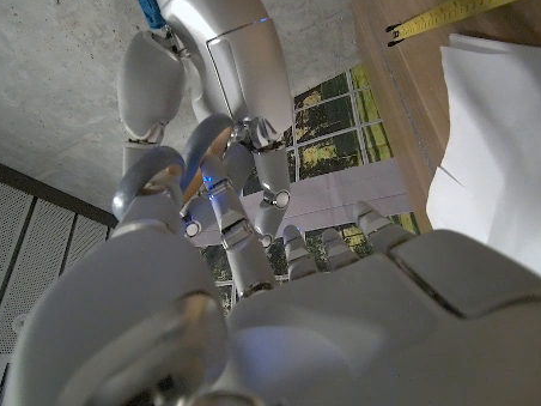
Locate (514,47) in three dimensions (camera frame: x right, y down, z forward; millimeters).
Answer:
(153, -90, 168)

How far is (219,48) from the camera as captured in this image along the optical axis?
6.24 inches

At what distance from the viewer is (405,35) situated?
337mm

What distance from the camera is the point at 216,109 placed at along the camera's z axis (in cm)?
19.5

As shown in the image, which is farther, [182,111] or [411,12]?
[182,111]

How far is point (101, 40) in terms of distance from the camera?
0.783 metres

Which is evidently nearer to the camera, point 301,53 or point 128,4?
point 128,4

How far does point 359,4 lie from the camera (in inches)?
25.73

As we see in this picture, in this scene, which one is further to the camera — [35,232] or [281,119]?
[35,232]

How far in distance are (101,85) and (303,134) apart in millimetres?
701

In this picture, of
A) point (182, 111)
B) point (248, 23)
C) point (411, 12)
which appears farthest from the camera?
point (182, 111)

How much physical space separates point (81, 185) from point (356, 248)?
138.3 centimetres

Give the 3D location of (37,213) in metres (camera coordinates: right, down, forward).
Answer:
(-1.122, 0.048, 1.276)

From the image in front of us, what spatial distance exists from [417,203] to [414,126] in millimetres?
195

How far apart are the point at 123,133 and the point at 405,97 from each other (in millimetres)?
1053

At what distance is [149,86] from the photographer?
0.183m

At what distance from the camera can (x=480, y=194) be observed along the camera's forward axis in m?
0.247

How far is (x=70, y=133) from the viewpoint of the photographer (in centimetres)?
106.9

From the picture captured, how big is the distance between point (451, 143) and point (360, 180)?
47.1 cm

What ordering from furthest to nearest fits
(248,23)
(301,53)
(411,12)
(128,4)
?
(301,53) > (128,4) > (411,12) > (248,23)

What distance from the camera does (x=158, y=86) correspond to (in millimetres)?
184

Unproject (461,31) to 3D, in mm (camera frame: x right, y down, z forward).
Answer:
(163, -134, 229)

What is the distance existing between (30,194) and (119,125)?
63.0 centimetres
